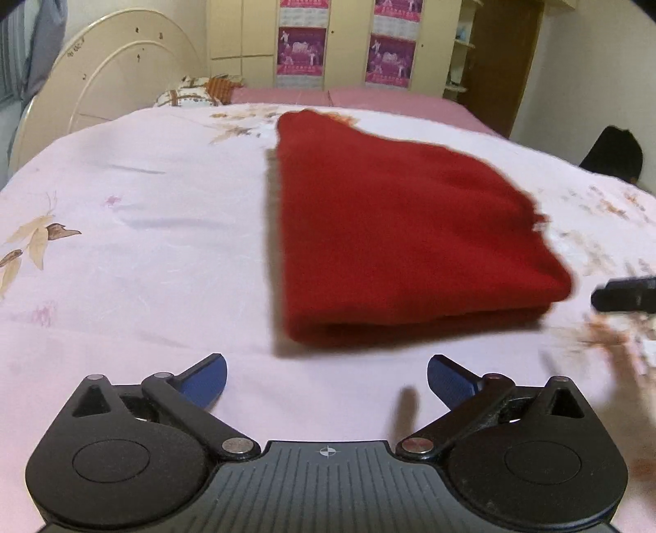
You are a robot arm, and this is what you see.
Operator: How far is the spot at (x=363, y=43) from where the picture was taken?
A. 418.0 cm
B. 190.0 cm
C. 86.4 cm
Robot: B.
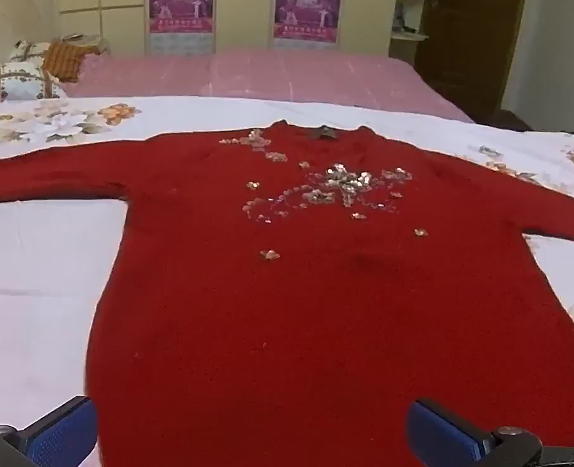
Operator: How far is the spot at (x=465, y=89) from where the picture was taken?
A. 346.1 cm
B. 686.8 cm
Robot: A.
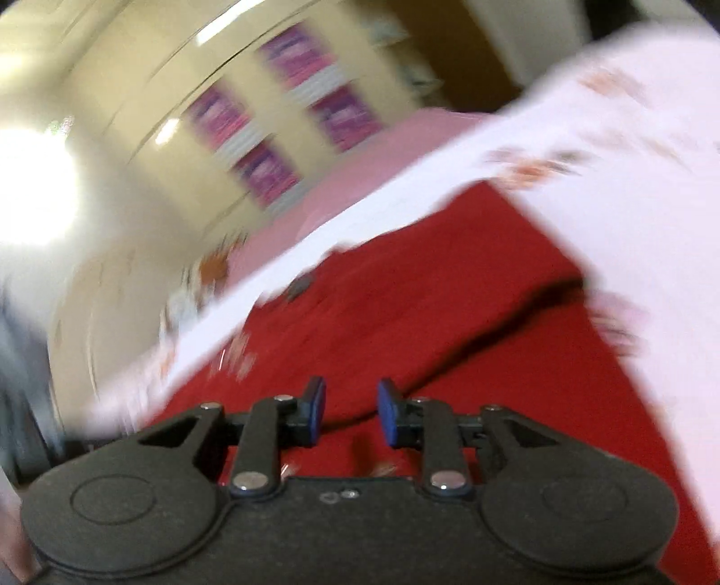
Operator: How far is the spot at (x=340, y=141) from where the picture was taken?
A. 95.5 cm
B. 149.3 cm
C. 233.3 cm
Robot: C.
